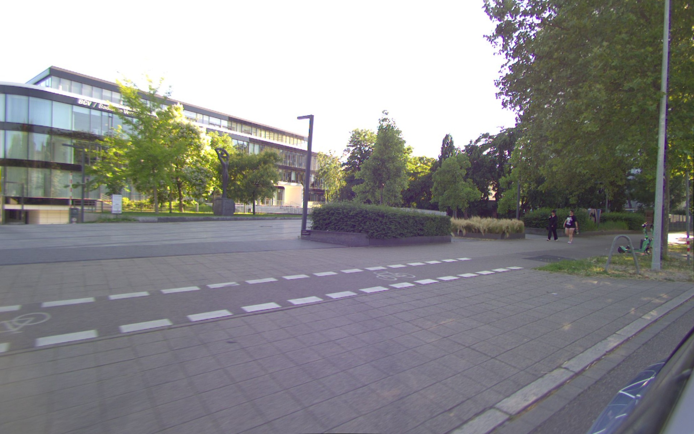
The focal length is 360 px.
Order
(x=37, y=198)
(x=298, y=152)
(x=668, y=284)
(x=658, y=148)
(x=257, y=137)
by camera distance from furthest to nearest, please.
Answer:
(x=298, y=152) > (x=257, y=137) > (x=37, y=198) > (x=658, y=148) > (x=668, y=284)

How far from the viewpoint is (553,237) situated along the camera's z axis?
19.4 meters

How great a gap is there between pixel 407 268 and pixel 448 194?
23.5 meters

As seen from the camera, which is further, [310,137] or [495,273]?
[310,137]

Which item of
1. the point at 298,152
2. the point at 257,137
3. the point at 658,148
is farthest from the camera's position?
the point at 298,152

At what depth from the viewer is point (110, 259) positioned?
773 cm

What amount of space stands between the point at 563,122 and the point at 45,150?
49.9 meters

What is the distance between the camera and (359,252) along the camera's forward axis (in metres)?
10.3

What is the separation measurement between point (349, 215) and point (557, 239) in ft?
39.1

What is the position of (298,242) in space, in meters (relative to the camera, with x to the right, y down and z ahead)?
(-1.47, 0.95, 12.03)

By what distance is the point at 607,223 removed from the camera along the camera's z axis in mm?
29394

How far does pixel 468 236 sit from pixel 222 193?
17.0 meters

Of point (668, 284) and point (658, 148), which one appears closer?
point (668, 284)

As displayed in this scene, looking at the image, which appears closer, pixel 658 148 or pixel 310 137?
pixel 658 148

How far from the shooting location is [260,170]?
92.5ft

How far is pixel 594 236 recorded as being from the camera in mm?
21035

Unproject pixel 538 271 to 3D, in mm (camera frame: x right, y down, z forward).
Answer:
(4540, 1314, 8304)

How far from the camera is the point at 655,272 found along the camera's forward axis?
28.8ft

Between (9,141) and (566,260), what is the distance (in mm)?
52060

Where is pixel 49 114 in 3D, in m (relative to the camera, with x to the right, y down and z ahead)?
(-33.23, -10.69, 40.67)

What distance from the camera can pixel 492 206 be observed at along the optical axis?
162ft

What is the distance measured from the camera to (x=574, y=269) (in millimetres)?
8590

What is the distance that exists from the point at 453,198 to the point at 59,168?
43268 millimetres
